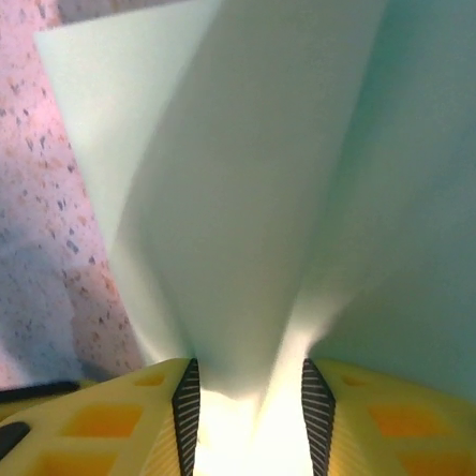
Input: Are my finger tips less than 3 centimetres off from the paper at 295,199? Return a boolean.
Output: False
